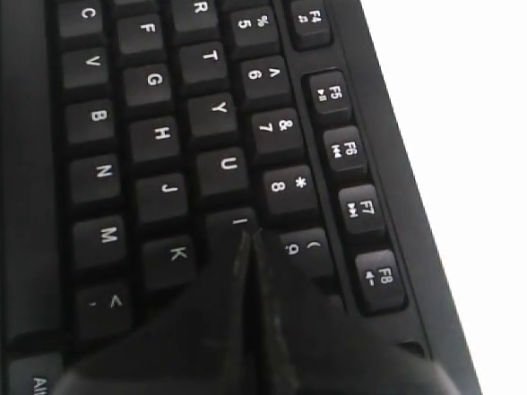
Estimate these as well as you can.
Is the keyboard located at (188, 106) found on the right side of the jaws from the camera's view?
no
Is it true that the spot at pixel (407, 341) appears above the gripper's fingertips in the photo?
no
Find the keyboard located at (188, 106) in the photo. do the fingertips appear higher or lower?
lower
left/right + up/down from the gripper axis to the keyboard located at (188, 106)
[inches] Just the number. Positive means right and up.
-0.7, 1.6
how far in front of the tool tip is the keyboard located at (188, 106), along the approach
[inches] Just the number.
1.4
